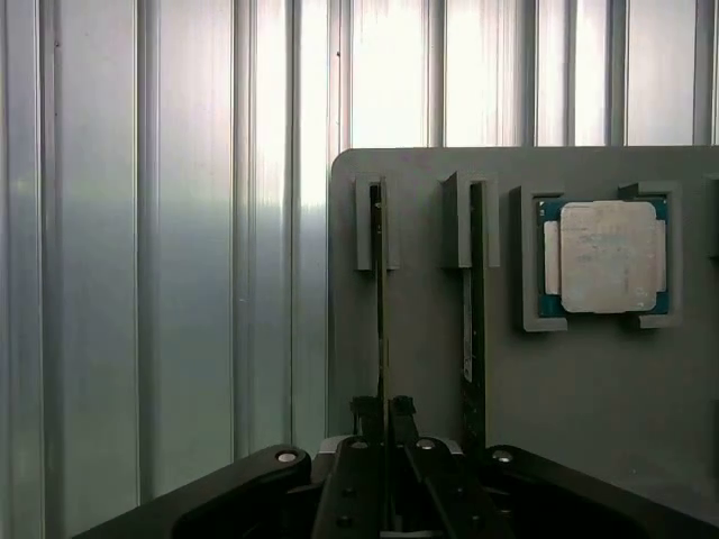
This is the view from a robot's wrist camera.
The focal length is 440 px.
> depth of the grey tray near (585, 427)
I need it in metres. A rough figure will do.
Roughly 0.19m from the viewpoint.
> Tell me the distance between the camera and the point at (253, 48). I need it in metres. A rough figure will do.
0.19m from the camera.
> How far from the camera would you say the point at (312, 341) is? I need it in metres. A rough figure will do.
Roughly 0.19m.
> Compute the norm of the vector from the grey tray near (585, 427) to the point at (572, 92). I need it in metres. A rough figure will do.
It's about 0.14m.
